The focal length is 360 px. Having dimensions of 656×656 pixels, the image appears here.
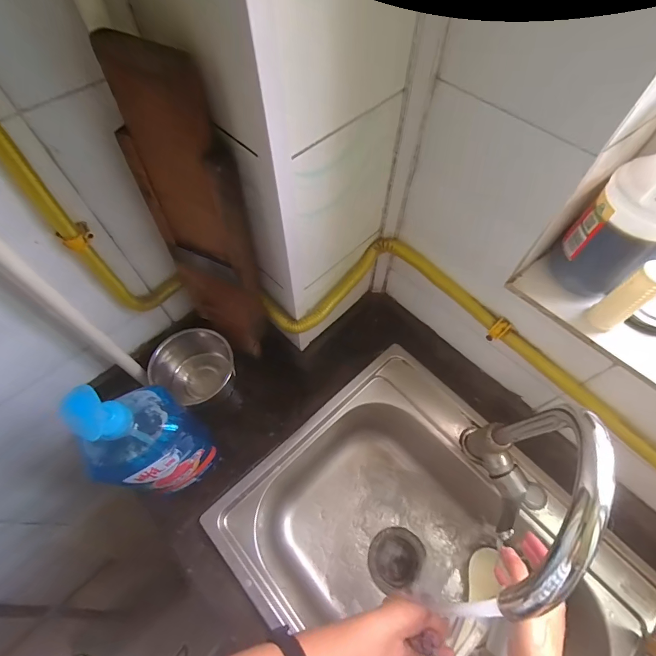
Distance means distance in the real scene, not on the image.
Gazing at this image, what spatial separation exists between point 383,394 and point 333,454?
18.9cm

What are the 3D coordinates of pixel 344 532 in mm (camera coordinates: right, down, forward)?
(32, 396, 705)

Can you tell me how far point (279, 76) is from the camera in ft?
0.851

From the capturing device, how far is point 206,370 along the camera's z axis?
2.174 ft

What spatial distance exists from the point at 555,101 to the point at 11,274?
60.0cm

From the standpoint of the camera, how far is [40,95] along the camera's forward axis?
1.118ft

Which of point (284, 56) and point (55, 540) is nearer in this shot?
point (284, 56)

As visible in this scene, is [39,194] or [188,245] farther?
[188,245]

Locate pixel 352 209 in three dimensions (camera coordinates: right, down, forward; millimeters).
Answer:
(31, -150, 459)

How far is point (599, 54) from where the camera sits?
13.81 inches

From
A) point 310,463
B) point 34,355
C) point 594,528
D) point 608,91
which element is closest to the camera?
point 594,528

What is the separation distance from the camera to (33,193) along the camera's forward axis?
35.1cm

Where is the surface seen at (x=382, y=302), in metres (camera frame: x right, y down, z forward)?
(0.106, -0.049, 0.707)

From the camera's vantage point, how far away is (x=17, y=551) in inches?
30.74

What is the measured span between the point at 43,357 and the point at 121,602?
1.023 meters

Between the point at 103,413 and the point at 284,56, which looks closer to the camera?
the point at 284,56

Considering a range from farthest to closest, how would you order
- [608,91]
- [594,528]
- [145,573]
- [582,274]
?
[145,573] → [582,274] → [608,91] → [594,528]

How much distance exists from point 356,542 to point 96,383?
548 millimetres

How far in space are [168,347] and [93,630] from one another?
3.388 ft

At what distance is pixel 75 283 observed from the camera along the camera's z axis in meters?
0.466

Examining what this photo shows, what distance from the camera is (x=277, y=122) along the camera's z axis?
280mm

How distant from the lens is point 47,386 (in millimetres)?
547

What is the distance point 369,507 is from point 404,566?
0.149 m
